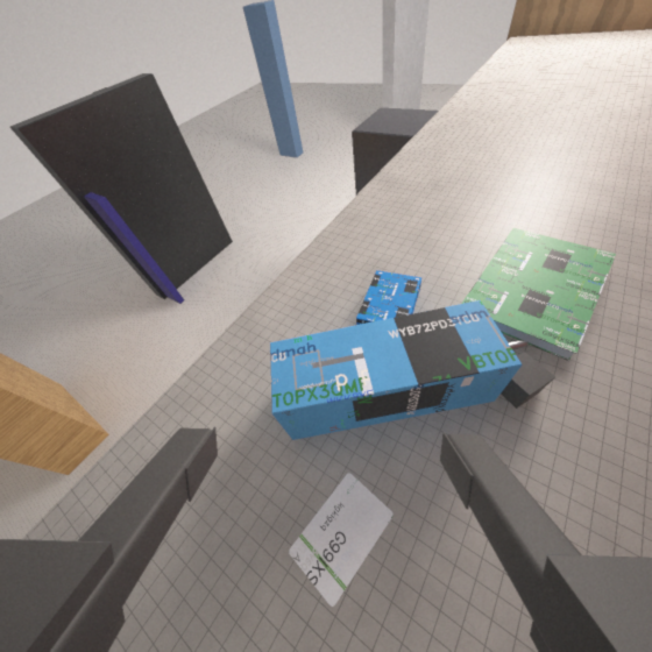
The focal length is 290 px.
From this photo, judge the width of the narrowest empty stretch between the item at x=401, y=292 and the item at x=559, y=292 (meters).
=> 0.054
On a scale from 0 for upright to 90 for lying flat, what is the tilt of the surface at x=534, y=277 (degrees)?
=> 90
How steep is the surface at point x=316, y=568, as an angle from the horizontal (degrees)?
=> 0
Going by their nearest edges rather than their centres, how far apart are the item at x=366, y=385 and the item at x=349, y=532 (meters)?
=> 0.043
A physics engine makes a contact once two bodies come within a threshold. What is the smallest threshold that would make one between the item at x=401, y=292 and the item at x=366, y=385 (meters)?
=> 0.020
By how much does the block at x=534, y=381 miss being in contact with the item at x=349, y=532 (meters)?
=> 0.167
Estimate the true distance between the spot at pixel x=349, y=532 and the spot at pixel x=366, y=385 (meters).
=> 0.133
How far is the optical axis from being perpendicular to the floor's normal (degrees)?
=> 52
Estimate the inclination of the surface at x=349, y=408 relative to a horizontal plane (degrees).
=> 90
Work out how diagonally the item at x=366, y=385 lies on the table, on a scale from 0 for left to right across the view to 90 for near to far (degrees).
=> 8
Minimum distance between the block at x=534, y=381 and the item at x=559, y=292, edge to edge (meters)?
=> 0.041
